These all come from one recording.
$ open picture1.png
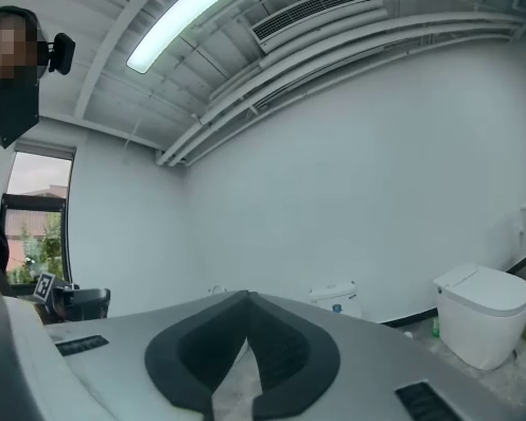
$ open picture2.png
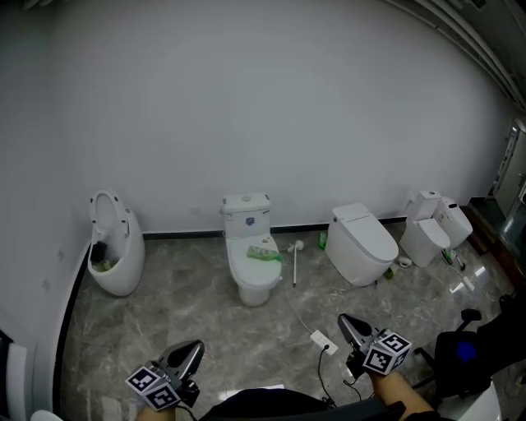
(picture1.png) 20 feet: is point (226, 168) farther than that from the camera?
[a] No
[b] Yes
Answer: a
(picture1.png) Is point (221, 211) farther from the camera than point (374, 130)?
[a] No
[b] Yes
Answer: b
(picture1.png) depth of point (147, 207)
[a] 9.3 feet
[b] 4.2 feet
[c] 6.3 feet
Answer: c
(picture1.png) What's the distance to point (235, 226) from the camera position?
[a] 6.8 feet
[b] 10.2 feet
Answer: a
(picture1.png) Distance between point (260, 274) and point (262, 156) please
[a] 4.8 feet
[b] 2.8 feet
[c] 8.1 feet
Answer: a
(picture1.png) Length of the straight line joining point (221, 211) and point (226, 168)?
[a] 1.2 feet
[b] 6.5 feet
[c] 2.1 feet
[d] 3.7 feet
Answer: c
